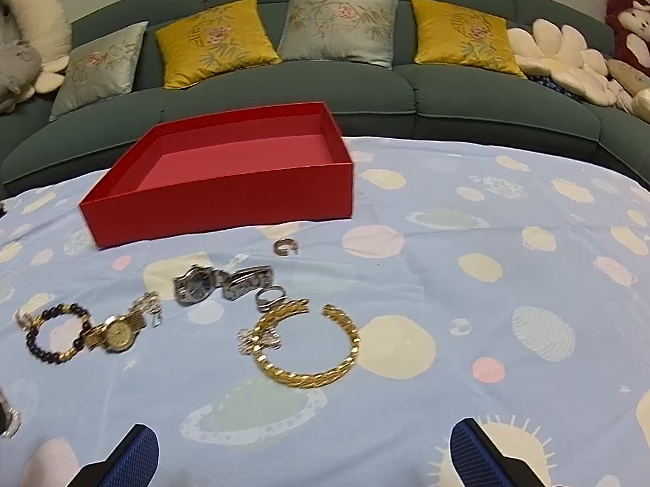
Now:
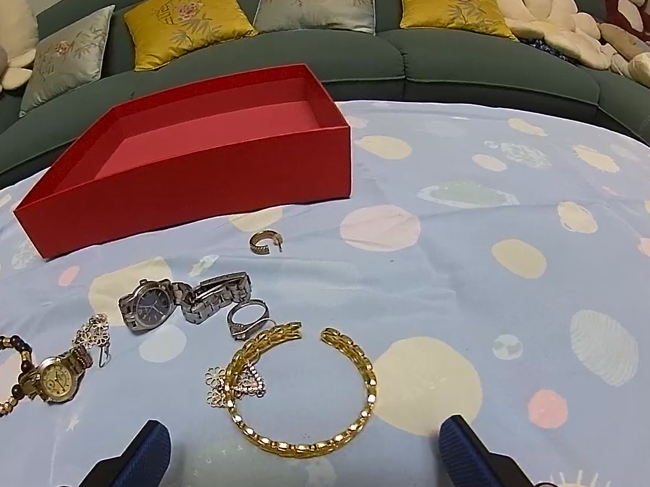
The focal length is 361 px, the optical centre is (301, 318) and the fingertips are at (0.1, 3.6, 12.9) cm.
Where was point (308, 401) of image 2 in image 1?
[311, 351]
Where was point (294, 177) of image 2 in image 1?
[308, 200]
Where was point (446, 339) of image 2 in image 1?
[413, 318]
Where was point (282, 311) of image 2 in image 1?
[296, 293]
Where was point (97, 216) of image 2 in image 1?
[149, 217]
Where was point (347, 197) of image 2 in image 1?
[349, 217]
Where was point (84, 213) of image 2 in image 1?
[138, 214]
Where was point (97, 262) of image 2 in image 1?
[147, 253]
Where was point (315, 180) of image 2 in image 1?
[324, 203]
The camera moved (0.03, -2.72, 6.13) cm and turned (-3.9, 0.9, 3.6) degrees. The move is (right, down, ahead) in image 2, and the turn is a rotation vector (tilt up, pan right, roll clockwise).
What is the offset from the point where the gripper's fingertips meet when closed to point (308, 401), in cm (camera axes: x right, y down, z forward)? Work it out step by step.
Same point in image 1: (311, 351)
Lens distortion: small
Without the rotation = (311, 351) rotated by (3.9, -0.9, -3.6) degrees = (307, 326)
Parallax in y = 326 − 401 = -75 px
Pixels from centre = 326 − 318 = 8 px
Depth = (focal length × move down − pixels from centre × move ahead) ÷ parallax = (361 × (-2.72) − 8 × 6.13) ÷ (-75) = (-981.92 − 49.04) ÷ (-75) = -1030.96 ÷ (-75) = 13.7 cm
Right of the camera = (x − centre x) × depth ÷ focal length = (308 − 301) × 13.7 ÷ 361 = 0.3 cm
Down from the camera = (y − centre y) × depth ÷ focal length = (401 − 318) × 13.7 ÷ 361 = 3.1 cm
Offset = (right, down, depth) − fingertips = (0.3, 3.1, 13.7) − (0.1, 3.6, 12.9) = (0.2, -0.5, 0.8) cm
Between the fingers? maybe
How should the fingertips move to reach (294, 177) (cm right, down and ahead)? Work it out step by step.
Same point in image 1: (308, 200)
Lens distortion: small
Without the rotation = (308, 200) rotated by (3.9, -0.9, -3.6) degrees = (294, 172)
Parallax in y = 172 − 177 = -5 px, too small to triangulate
Depth by eye ≈ 20.3 cm
Right of the camera ≈ -0.4 cm
Down from the camera ≈ -8.4 cm
Offset = (right, down, depth) − fingertips = (-0.4, -8.4, 20.3) − (0.1, 3.6, 12.9) = (-0.5, -12.0, 7.4) cm
Between the fingers? no
